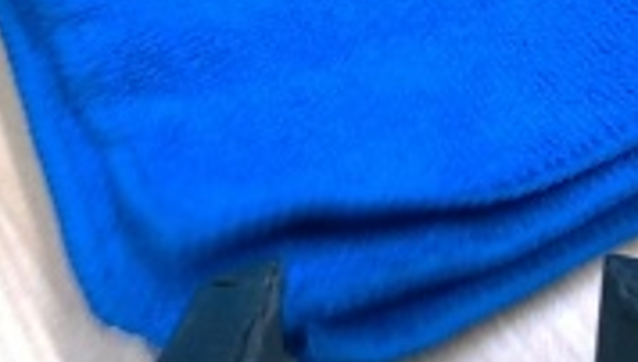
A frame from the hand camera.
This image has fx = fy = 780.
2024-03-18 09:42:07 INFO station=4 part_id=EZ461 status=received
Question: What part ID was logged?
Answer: The logged part ID is EZ461.

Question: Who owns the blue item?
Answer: Can't tell from the photo

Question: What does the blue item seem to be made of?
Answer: Fabric

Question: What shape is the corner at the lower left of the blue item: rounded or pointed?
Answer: Rounded

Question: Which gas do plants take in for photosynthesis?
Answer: Carbon dioxide

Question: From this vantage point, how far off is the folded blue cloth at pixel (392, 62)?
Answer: 164 millimetres

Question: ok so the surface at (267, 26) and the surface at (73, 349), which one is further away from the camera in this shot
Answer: the surface at (267, 26)

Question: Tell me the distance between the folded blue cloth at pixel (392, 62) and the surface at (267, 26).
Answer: 27 millimetres

